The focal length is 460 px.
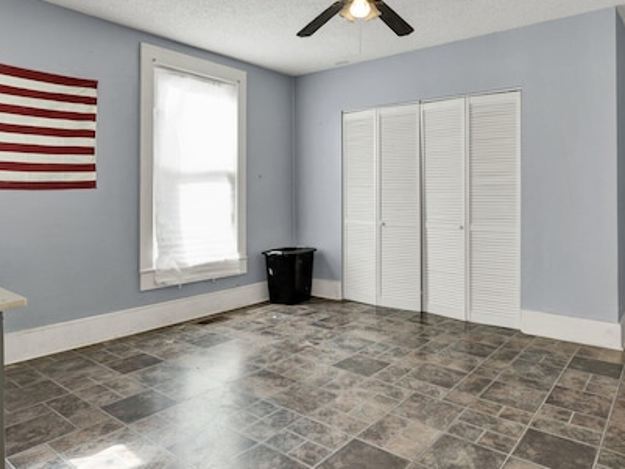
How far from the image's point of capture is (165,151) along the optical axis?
4458 millimetres

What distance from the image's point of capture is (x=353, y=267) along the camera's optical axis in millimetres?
5494

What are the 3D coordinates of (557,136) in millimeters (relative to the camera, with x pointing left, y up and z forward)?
(-2172, 876, 3936)

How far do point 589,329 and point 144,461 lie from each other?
351cm

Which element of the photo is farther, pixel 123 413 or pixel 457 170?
pixel 457 170

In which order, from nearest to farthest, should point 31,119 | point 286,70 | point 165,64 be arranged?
1. point 31,119
2. point 165,64
3. point 286,70

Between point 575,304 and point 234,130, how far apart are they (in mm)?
3775

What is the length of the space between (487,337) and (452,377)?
40.7 inches

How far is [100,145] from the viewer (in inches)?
158

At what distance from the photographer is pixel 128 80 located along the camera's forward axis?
4.15 metres

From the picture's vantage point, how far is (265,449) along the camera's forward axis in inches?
95.8

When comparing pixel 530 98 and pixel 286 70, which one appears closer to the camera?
pixel 530 98

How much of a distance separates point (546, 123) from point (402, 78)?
1.59m

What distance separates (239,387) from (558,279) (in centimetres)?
285

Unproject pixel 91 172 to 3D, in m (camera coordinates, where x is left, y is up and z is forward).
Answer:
(1.89, 0.54, 3.95)

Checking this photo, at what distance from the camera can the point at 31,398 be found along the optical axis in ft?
9.94

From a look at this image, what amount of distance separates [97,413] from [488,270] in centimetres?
347

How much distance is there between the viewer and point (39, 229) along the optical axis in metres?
3.68

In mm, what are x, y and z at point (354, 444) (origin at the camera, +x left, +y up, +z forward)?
(-222, -1077, 2457)

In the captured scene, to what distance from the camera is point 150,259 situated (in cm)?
440

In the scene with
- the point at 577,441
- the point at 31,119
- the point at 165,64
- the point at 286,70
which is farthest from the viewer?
the point at 286,70

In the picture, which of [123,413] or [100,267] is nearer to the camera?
[123,413]

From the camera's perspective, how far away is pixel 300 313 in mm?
4974
